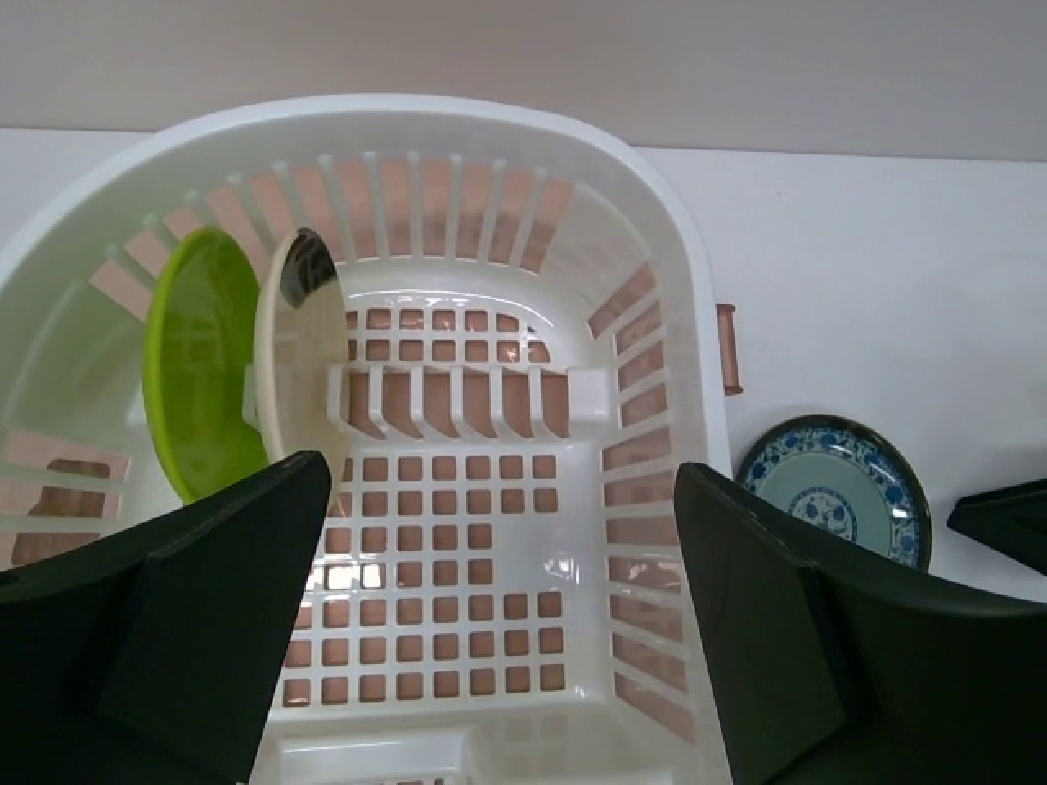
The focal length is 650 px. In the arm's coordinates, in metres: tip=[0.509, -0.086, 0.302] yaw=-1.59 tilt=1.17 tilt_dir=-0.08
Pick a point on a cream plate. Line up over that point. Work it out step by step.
Cream plate: at (305, 352)
Going straight down, the gripper lands at: (449, 541)
Error right in the picture ≈ -0.085 m
Error up in the picture ≈ 0.093 m
Picture right, in the arm's axes = (cos(yaw), sin(yaw)) = (cos(-1.59), sin(-1.59)) = (-0.019, -1.000)
Picture up, in the arm's axes = (-sin(yaw), cos(yaw)) = (1.000, -0.019)
Move = error right × picture right + error up × picture up = -0.085 × (-0.019, -1.000) + 0.093 × (1.000, -0.019) = (0.095, 0.083) m
Target = tip + move = (0.509, -0.086) + (0.095, 0.083) = (0.604, -0.003) m
Distance to move = √(0.095² + 0.083²) = 0.126 m
Lined up to begin with (within 0.02 m)? 0.126 ≥ 0.02, so no
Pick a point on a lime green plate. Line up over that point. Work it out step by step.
Lime green plate: at (205, 360)
Going straight down, the gripper lands at: (449, 541)
Error right in the picture ≈ -0.129 m
Error up in the picture ≈ 0.079 m
Picture right, in the arm's axes = (cos(yaw), sin(yaw)) = (cos(-1.59), sin(-1.59)) = (-0.019, -1.000)
Picture up, in the arm's axes = (-sin(yaw), cos(yaw)) = (1.000, -0.019)
Move = error right × picture right + error up × picture up = -0.129 × (-0.019, -1.000) + 0.079 × (1.000, -0.019) = (0.081, 0.127) m
Target = tip + move = (0.509, -0.086) + (0.081, 0.127) = (0.590, 0.041) m
Distance to move = √(0.081² + 0.127²) = 0.151 m
Lined up to begin with (within 0.02 m)? 0.151 ≥ 0.02, so no
